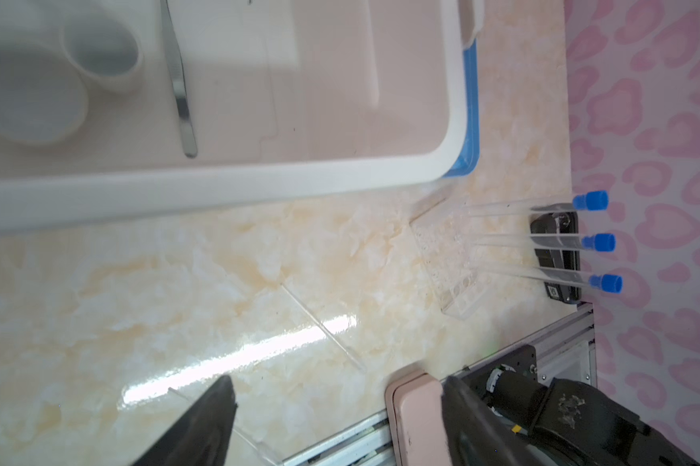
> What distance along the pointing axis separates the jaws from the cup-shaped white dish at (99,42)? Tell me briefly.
Close to 0.165 m.
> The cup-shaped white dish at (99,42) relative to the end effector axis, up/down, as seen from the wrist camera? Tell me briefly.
0.119 m up in the tool frame.
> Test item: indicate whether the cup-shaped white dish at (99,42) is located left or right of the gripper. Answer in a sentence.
The answer is left.
